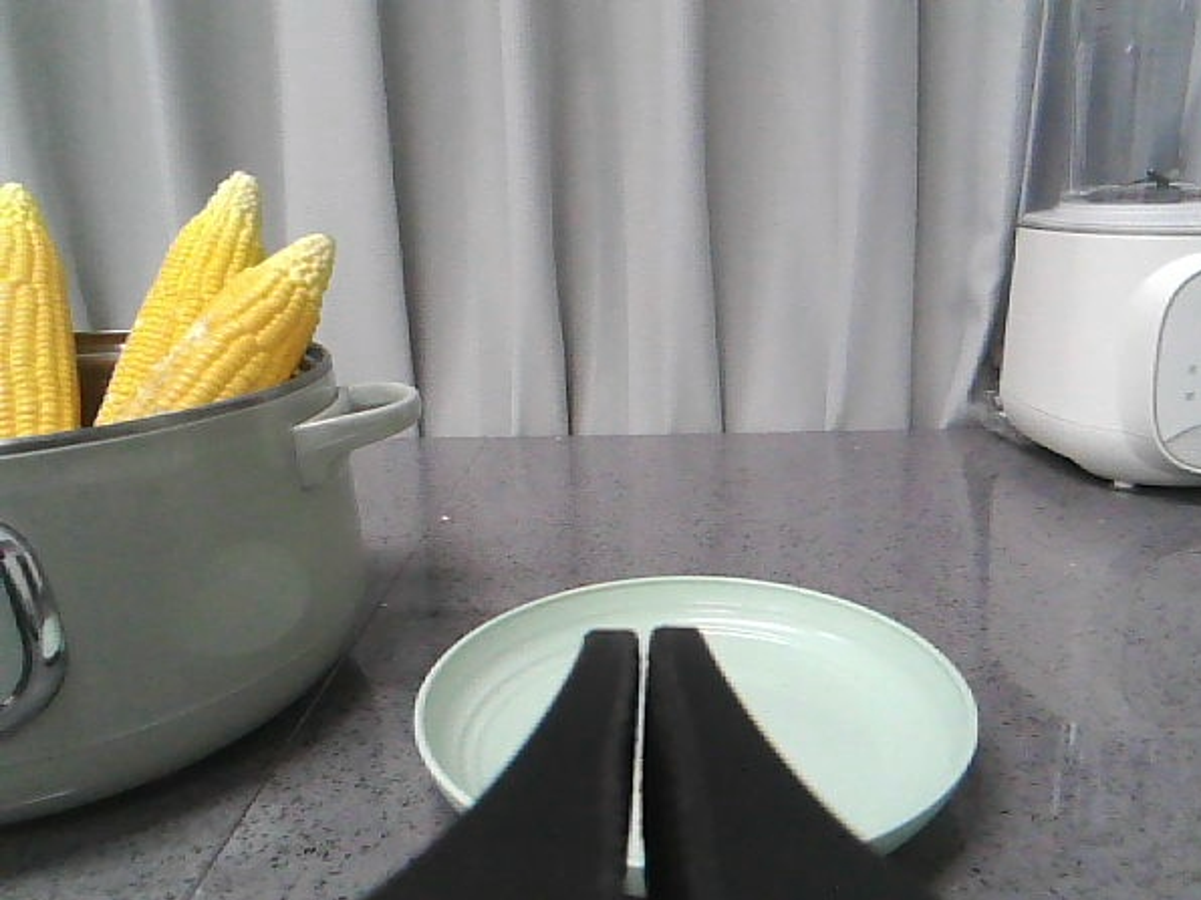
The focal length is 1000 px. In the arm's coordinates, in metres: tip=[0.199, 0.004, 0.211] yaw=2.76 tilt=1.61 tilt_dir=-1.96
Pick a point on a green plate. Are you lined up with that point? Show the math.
Green plate: at (847, 705)
Going straight down, the gripper lands: below the image
Error right in the image ~ 0.085 m
Error up in the image ~ 0.228 m
Image right, in the arm's axes = (cos(yaw), sin(yaw)) = (cos(2.76), sin(2.76)) = (-0.928, 0.372)
Image up, in the arm's axes = (-sin(yaw), cos(yaw)) = (-0.372, -0.928)
Move = error right * image right + error up * image up = 0.085 * (-0.928, 0.372) + 0.228 * (-0.372, -0.928) = (-0.164, -0.180) m
Goal = tip + move = (0.199, 0.004) + (-0.164, -0.180) = (0.035, -0.176) m
Distance to move = sqrt((-0.164)**2 + (-0.180)**2) = 0.244 m
Lined up (within 0.02 m)? 0.244 >= 0.02, so no
